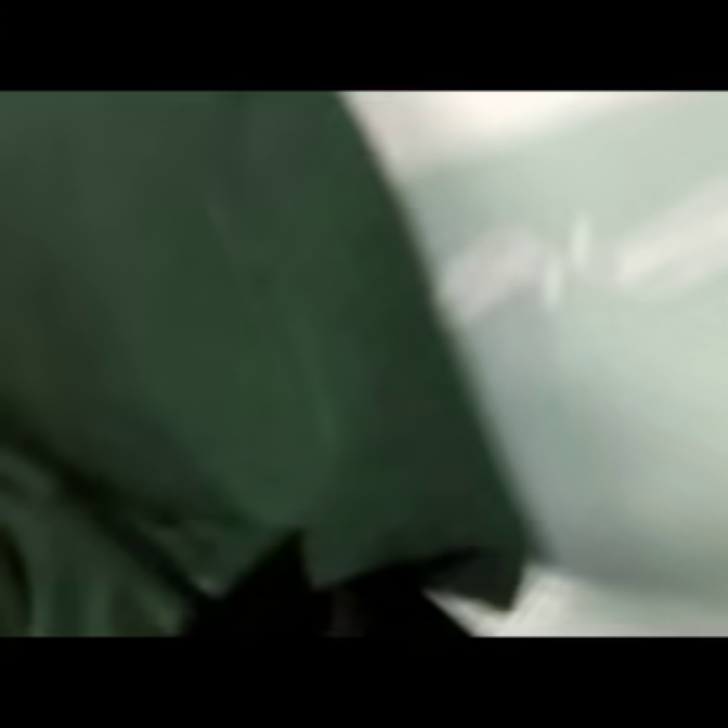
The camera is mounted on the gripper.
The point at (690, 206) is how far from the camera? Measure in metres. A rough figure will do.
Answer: about 0.11 metres
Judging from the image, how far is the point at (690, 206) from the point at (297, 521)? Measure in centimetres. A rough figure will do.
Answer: about 11 centimetres
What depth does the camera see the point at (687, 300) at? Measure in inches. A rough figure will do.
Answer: about 4 inches
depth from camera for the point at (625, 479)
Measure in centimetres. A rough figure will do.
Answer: about 13 centimetres
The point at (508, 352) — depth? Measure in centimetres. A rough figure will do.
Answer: about 14 centimetres
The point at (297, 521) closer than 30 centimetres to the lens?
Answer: yes
